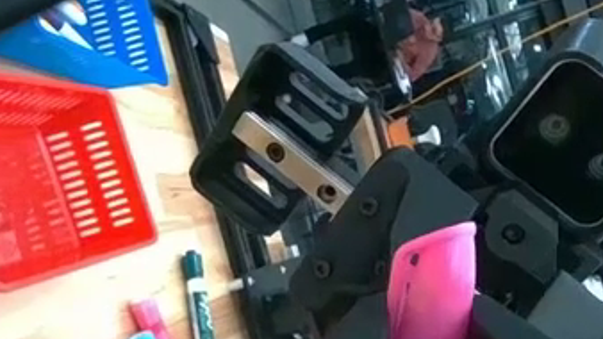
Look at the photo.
The difference in camera distance, pixel (445, 104) minus pixel (587, 266), is one hundred forty inches.
Measured from the camera, pixel (220, 8) sits behind pixel (15, 134) by one hundred eighteen inches.
Seen from the camera, of pixel (225, 268) and pixel (559, 222) the further one is pixel (225, 268).
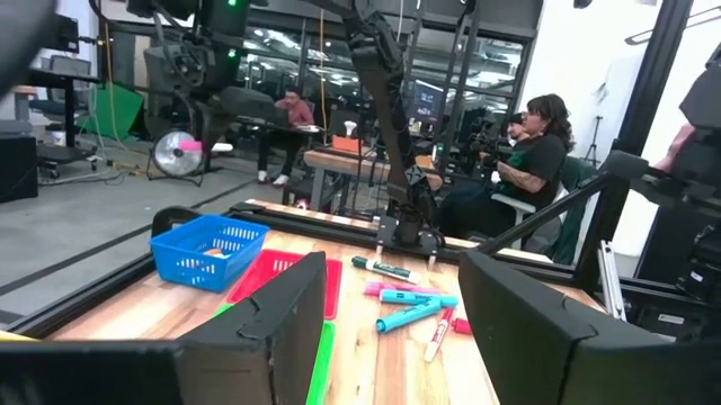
The difference in camera distance, pixel (459, 219) minus pixel (179, 303), is sixty-nine inches.
Seen from the camera, of pixel (219, 88) and pixel (47, 191) the further one is pixel (47, 191).
